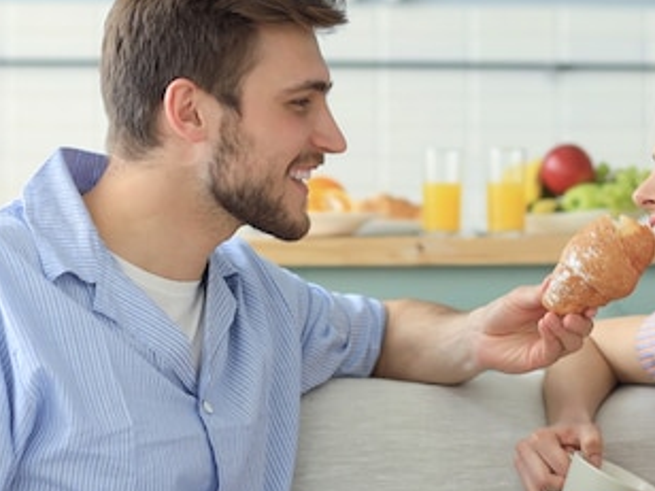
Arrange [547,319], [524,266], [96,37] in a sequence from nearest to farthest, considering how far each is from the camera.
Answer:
[547,319], [524,266], [96,37]

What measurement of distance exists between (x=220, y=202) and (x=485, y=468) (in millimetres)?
478

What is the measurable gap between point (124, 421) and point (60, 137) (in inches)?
154

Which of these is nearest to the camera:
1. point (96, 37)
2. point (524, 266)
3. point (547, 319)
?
point (547, 319)

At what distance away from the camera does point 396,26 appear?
5.71 meters

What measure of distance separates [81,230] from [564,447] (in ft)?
2.14

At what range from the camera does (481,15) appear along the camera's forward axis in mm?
5735

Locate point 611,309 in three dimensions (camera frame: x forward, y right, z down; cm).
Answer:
(420, 72, 16)

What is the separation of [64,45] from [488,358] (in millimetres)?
3756

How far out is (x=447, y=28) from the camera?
5727 millimetres

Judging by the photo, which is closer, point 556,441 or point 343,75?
point 556,441

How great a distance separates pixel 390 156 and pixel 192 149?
372 cm

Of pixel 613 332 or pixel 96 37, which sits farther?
pixel 96 37

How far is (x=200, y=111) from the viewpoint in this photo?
6.64ft

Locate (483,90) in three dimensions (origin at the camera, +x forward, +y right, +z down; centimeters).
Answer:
(573, 54, -53)

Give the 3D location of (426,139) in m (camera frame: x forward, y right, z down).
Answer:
(5.74, 0.34, -0.36)

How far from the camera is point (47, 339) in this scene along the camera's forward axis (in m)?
1.80

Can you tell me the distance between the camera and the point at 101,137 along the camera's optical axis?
5.65 meters

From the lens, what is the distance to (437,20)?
5.73 metres

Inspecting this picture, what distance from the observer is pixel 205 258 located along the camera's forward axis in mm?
2036

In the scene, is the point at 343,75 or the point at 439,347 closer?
the point at 439,347

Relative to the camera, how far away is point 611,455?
2117 mm

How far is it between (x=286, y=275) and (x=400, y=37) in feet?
11.7
